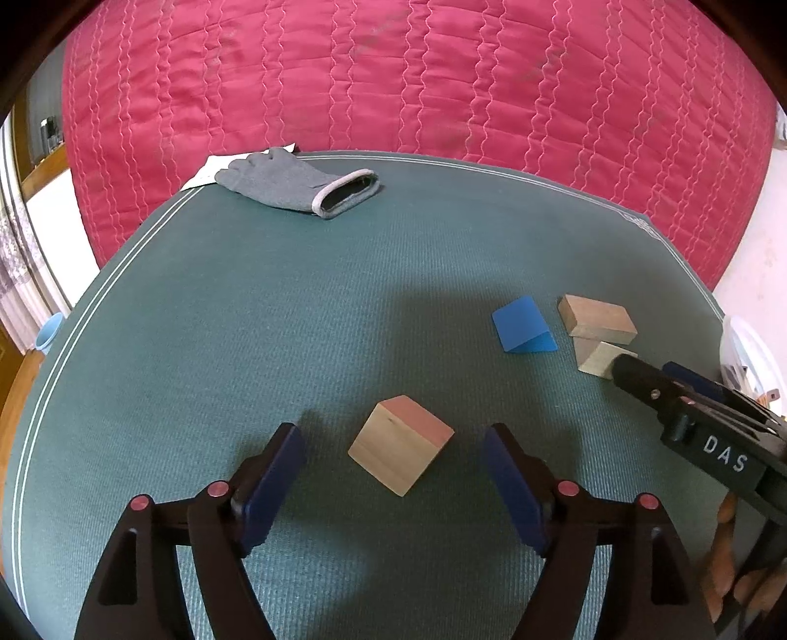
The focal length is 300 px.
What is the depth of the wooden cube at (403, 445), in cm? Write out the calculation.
True span ≈ 2.9 cm
Endpoints: (368, 418), (428, 465)
Apparent span = √((428 - 368)² + (465 - 418)²) = 76 px
Depth = focal length · true span / apparent span = 300 · 2.9 / 76 = 11.4 cm
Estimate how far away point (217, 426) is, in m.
0.120
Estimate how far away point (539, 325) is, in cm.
15.4
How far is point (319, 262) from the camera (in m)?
0.199
